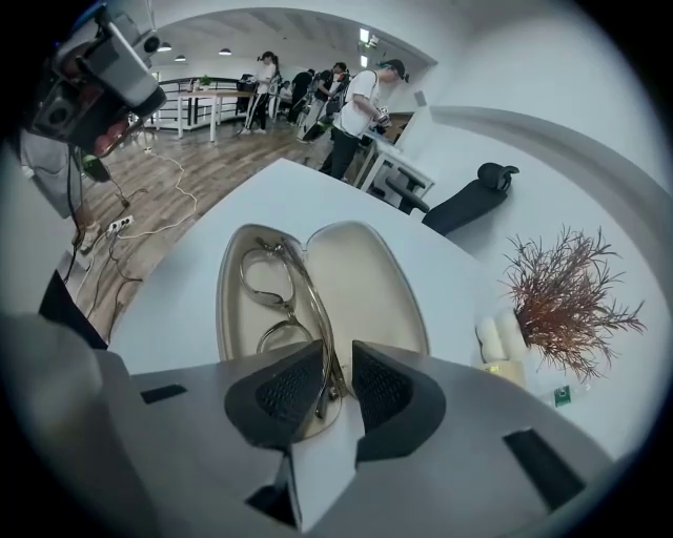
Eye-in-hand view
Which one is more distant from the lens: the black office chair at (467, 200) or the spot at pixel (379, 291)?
the black office chair at (467, 200)
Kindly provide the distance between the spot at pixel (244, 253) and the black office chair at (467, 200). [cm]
108.0 centimeters
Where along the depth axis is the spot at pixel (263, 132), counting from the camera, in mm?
2370 millimeters
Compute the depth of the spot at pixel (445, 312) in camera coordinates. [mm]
227 millimeters
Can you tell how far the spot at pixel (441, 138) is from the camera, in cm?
124.9 centimeters
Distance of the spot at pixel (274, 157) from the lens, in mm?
1849 millimeters
